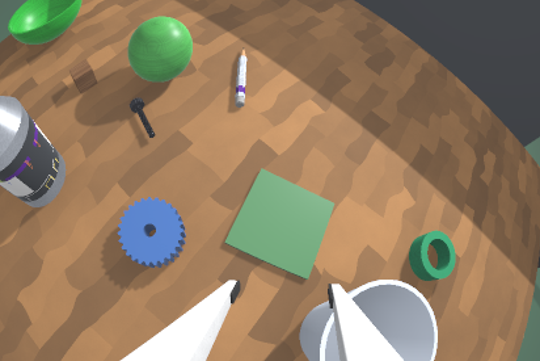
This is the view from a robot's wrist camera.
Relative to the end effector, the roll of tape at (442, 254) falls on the right.
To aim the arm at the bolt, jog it 0.145 m left and 0.106 m up.
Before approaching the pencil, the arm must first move 0.057 m left and 0.138 m up.
